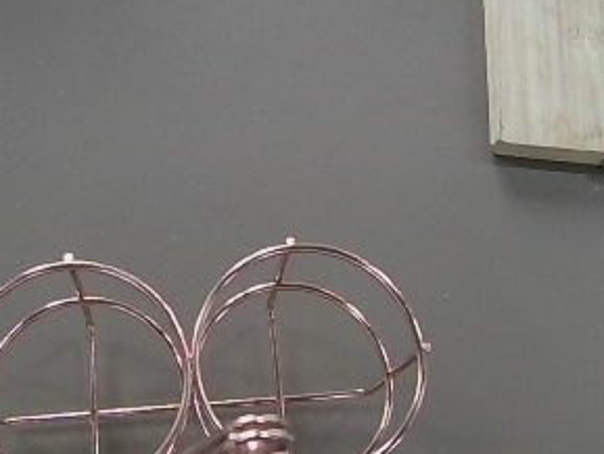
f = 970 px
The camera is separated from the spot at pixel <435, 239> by 52 cm.
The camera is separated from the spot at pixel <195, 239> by 50 cm.
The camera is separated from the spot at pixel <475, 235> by 53 cm.
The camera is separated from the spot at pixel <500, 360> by 50 cm.
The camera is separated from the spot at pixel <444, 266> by 52 cm.
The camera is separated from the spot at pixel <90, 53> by 53 cm.
